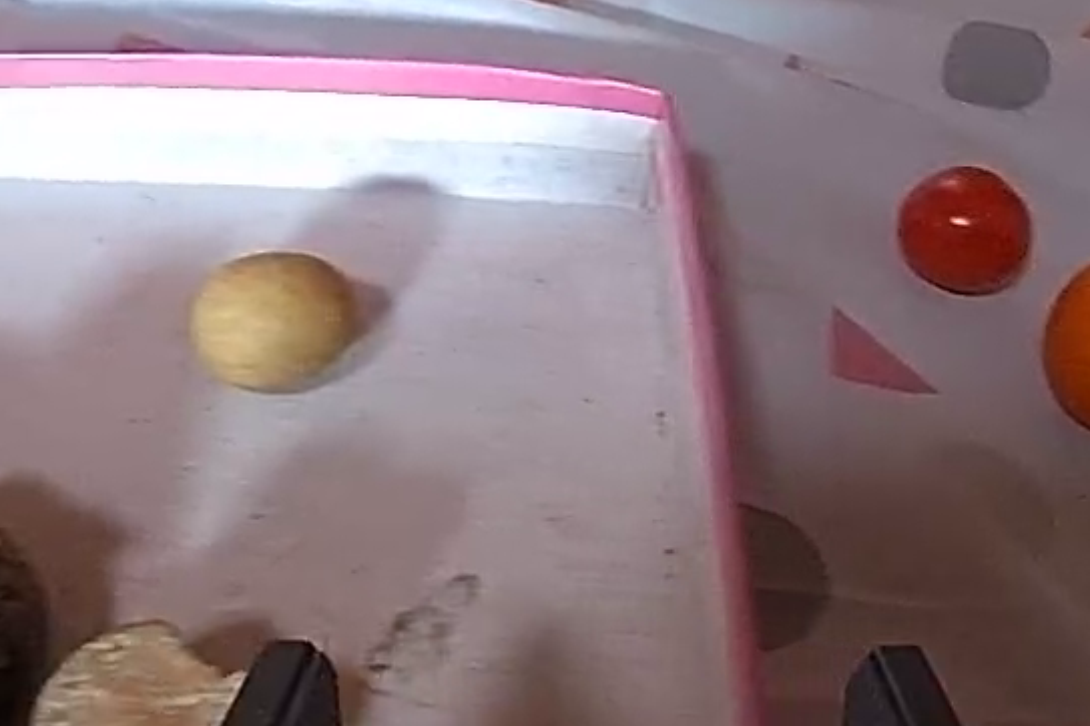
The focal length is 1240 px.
From the camera's view, compared with the pale round fruit @ <278, 315>, is the red tomato-like fruit @ <958, 225> right or left? Format: JSON

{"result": "right"}

is the pale round fruit @ <278, 315> less than 14mm across
Format: JSON

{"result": false}

